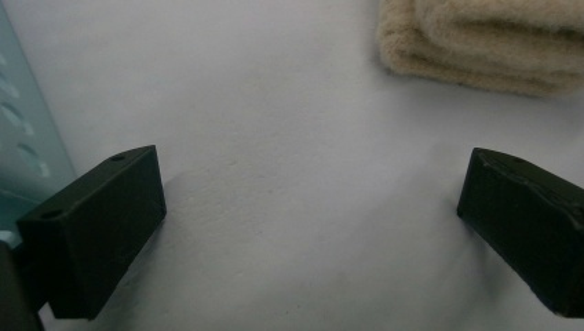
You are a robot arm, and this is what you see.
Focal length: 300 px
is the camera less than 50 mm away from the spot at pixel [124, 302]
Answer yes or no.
no
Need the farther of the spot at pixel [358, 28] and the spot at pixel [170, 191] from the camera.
spot at pixel [358, 28]
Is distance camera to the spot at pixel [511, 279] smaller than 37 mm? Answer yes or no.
no
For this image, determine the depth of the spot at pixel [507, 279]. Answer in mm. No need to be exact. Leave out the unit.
89
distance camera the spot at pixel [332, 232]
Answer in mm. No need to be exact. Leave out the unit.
94
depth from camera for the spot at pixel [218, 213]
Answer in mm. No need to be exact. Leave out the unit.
96
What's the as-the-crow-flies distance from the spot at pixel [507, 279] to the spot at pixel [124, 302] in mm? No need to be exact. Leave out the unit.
114
